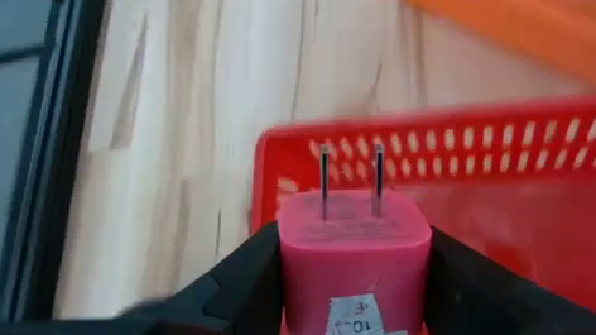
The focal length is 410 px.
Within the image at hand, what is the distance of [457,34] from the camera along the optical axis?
0.207 metres

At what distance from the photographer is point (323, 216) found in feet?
0.304

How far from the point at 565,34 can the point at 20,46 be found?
2.140m

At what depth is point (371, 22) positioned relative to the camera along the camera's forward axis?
0.753ft

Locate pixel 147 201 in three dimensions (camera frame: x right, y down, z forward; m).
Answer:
(-0.096, 0.022, 0.264)

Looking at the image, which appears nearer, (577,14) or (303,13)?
(577,14)

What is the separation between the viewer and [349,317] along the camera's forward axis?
0.083 m

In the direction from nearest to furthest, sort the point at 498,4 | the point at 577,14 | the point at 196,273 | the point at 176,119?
the point at 498,4 < the point at 577,14 < the point at 196,273 < the point at 176,119

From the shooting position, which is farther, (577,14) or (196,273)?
(196,273)

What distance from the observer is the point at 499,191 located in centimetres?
17.8

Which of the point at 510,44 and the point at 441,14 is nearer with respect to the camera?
the point at 510,44

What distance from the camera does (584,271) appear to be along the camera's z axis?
0.157m

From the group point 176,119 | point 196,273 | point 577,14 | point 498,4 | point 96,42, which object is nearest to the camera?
point 498,4

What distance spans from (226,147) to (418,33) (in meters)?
0.127

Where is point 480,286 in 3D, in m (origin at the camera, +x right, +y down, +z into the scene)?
(0.033, 0.021, 0.071)

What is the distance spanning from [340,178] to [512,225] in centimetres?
7.9

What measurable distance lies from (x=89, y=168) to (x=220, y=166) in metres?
0.111

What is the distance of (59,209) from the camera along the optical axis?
0.289 metres

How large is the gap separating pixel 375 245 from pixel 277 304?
0.088 ft

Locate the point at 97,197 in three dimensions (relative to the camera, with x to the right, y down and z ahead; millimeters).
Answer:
(-136, 21, 283)

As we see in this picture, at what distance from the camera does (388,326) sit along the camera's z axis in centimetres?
8.4

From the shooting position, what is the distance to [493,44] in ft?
0.649

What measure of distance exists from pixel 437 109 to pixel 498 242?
7.0 cm
